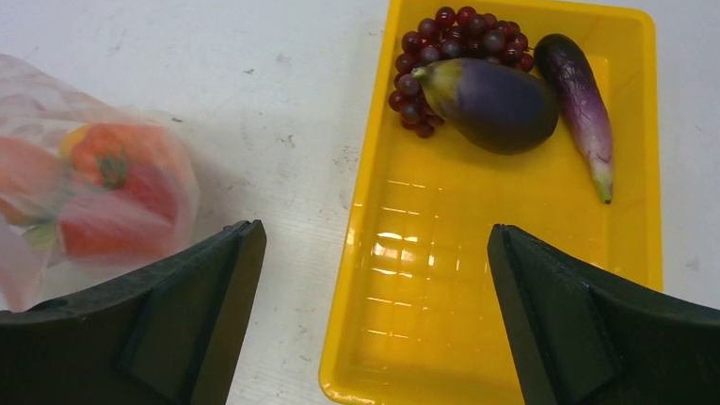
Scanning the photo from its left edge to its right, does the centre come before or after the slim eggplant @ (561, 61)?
before

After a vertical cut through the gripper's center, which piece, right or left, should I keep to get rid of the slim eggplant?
left

